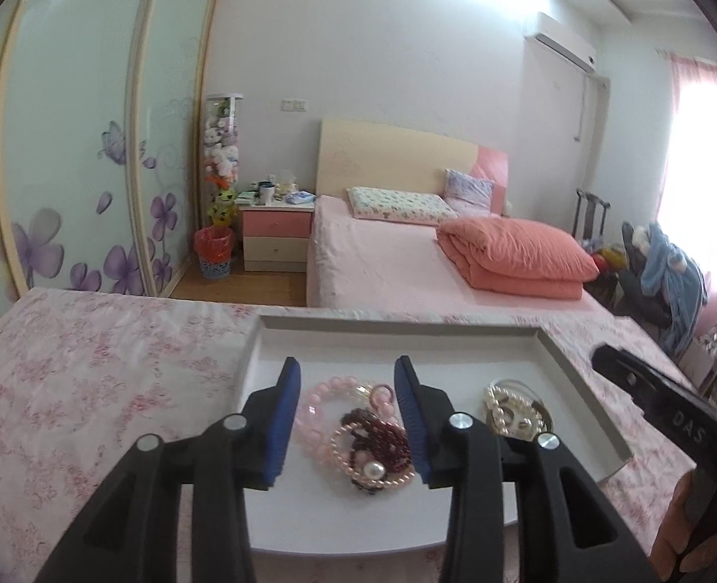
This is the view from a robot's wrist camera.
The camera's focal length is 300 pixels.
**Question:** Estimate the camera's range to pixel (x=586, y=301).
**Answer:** 1.18 metres

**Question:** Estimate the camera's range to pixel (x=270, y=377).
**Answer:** 0.25 metres

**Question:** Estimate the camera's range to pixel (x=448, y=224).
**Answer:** 1.43 metres

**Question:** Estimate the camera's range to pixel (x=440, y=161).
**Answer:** 1.99 metres

